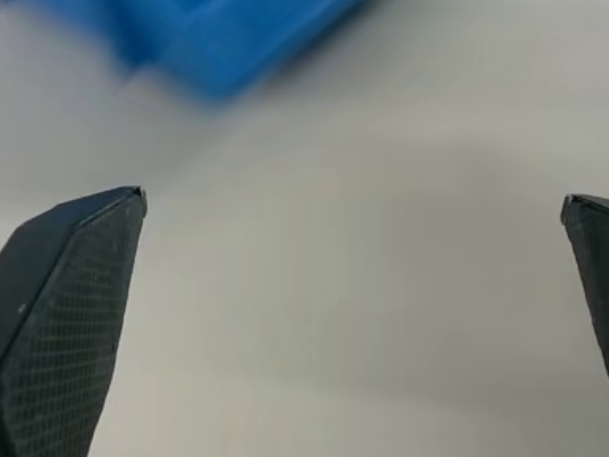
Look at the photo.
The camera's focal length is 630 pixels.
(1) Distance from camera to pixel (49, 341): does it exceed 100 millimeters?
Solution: No
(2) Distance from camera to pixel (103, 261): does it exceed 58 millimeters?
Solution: Yes
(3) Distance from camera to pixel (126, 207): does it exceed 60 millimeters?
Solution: Yes
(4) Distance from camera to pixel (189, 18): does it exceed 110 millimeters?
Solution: Yes
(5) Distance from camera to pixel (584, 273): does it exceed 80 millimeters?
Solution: Yes
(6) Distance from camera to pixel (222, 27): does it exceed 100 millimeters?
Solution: Yes
